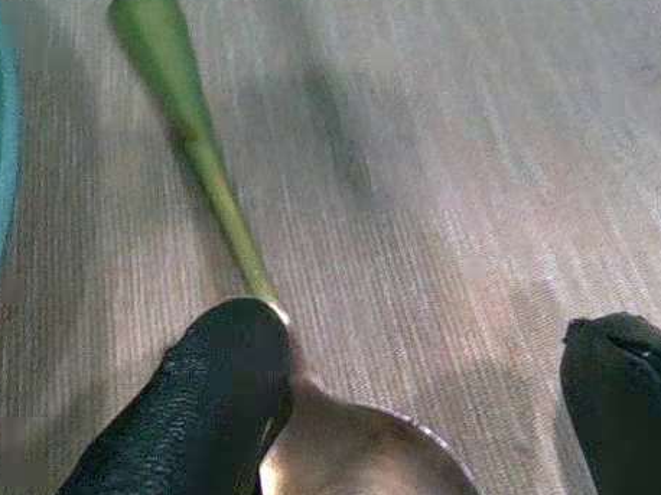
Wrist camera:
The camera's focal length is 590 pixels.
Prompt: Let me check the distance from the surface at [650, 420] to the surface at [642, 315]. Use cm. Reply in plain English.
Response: Around 6.1 cm.

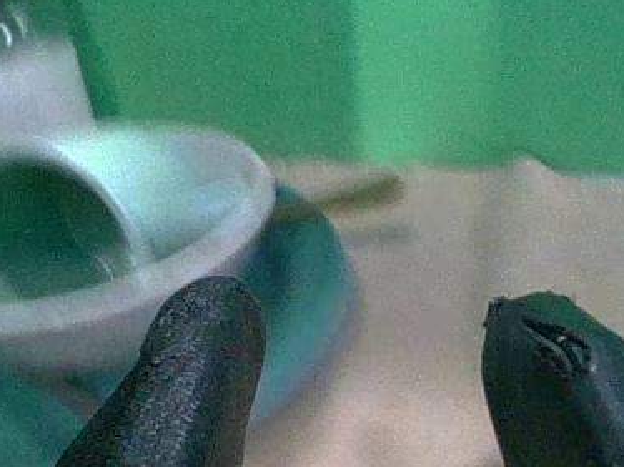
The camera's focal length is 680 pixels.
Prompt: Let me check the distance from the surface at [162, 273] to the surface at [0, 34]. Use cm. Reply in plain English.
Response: Around 21.7 cm.

